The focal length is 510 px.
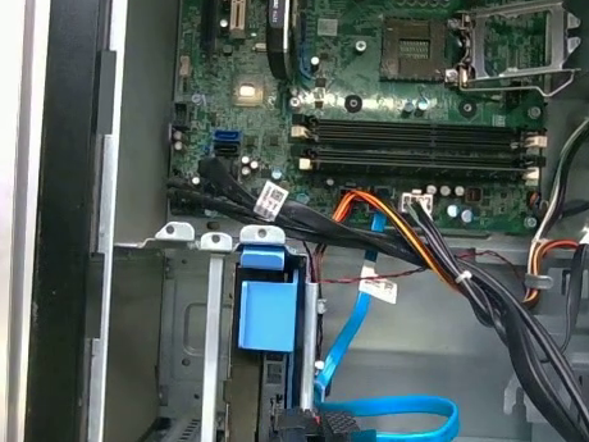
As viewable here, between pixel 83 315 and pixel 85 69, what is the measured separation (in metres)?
0.09

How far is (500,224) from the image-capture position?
334 mm

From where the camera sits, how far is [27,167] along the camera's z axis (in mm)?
363

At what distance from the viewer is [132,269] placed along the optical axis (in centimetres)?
28.6

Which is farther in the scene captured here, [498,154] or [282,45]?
[498,154]

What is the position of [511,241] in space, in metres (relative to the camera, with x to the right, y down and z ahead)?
(0.144, 0.014, 0.340)

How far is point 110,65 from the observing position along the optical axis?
7.47 inches

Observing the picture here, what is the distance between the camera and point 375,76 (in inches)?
13.43

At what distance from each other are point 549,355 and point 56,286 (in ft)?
0.73

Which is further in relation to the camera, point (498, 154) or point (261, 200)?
point (498, 154)

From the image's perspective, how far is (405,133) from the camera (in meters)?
0.33

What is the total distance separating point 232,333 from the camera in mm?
198

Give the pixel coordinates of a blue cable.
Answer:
(389, 406)

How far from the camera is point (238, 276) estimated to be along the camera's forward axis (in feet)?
0.65

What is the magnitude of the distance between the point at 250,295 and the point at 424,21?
0.24 metres

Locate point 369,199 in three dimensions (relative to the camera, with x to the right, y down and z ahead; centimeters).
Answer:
(4.4, -1.2, 29.9)

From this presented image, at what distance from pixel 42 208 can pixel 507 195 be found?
27.7cm

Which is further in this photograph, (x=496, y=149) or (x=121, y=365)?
(x=496, y=149)
